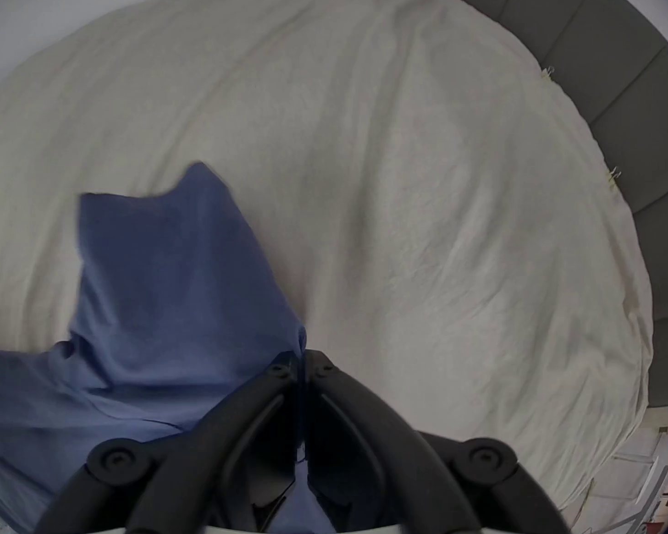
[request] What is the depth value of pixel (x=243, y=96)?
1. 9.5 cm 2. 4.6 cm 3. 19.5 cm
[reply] 3.
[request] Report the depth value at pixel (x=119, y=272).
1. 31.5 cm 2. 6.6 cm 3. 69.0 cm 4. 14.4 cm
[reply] 4.
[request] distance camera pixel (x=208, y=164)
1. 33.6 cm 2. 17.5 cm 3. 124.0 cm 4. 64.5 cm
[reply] 2.
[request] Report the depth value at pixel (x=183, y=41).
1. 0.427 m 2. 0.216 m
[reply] 2.
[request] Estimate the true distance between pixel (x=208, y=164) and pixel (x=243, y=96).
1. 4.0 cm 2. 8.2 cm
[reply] 2.
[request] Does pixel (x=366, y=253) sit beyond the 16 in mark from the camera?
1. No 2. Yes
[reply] 1.
